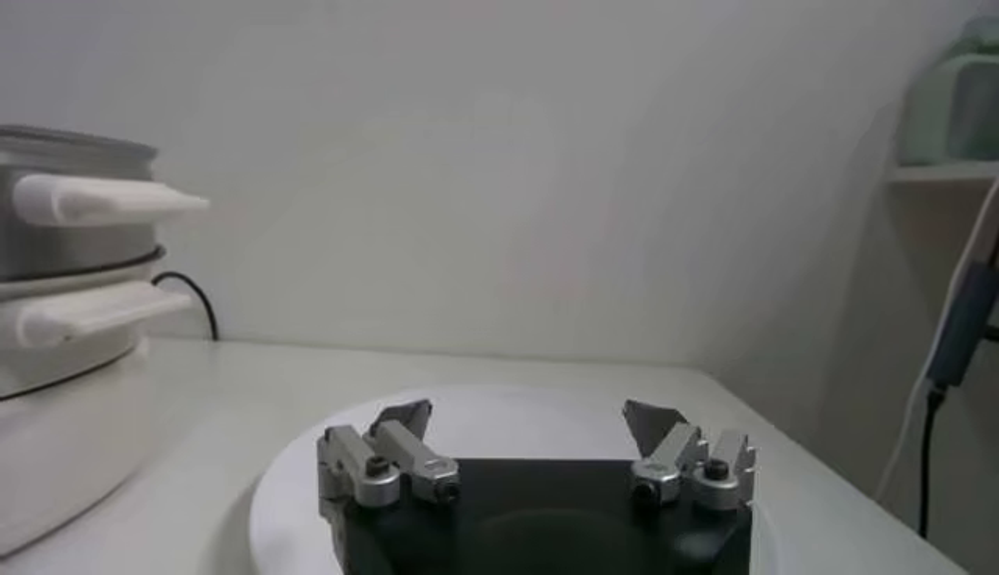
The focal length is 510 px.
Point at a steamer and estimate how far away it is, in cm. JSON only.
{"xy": [63, 219], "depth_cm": 24.4}
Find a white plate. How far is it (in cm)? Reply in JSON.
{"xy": [470, 422], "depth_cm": 44.8}
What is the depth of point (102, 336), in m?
0.300
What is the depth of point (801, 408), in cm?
71.8
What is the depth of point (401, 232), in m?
0.627
